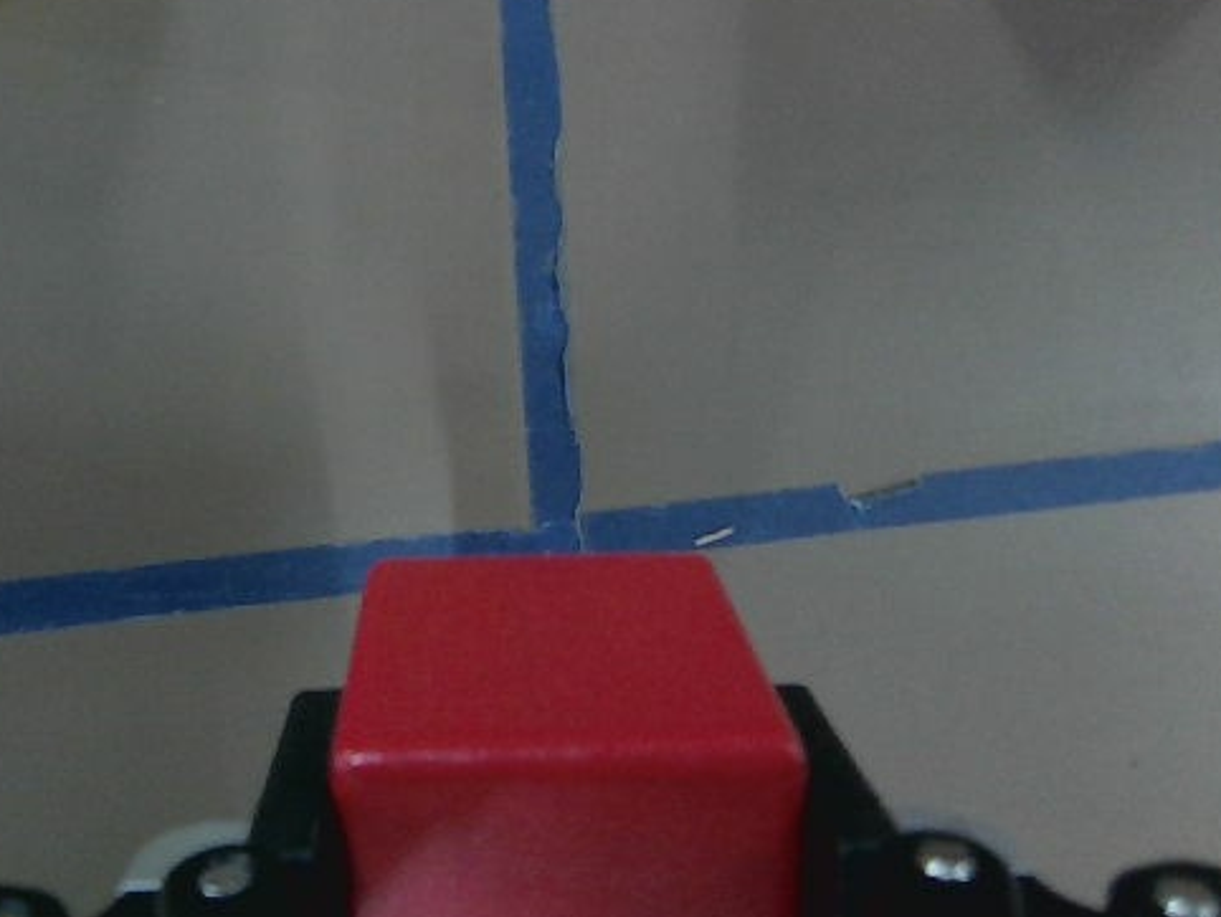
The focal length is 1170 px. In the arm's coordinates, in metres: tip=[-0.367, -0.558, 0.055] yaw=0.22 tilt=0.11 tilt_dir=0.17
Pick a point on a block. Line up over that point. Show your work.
Block: at (561, 710)
Spot straight below the gripper: (546, 752)
Gap right in the picture ≈ -0.002 m
Gap up in the picture ≈ 0.016 m
Picture right, in the arm's axes = (cos(yaw), sin(yaw)) = (cos(0.22), sin(0.22)) = (0.976, 0.218)
Picture up, in the arm's axes = (-sin(yaw), cos(yaw)) = (-0.218, 0.976)
Move = gap right × picture right + gap up × picture up = -0.002 × (0.976, 0.218) + 0.016 × (-0.218, 0.976) = (-0.005, 0.015) m
Target = tip + move = (-0.367, -0.558) + (-0.005, 0.015) = (-0.372, -0.543) m
Distance to move = √((-0.005)² + 0.015²) = 0.016 m
Lined up before the move (within 0.02 m)? 0.016 < 0.02, so yes
